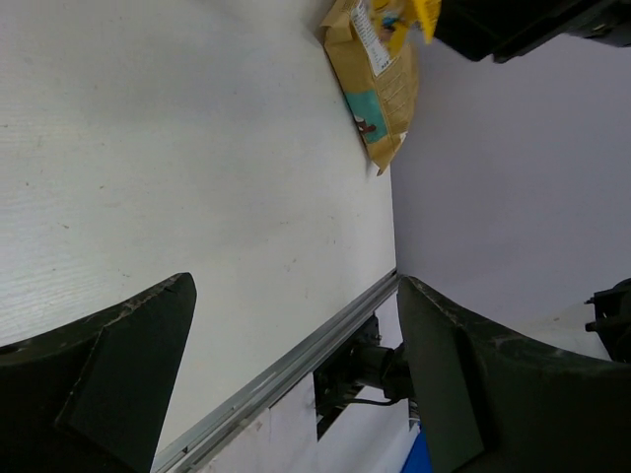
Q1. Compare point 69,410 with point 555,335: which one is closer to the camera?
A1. point 69,410

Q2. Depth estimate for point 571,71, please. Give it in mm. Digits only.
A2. 595

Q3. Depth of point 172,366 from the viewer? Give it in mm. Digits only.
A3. 127

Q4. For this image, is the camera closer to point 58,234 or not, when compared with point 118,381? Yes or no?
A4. no

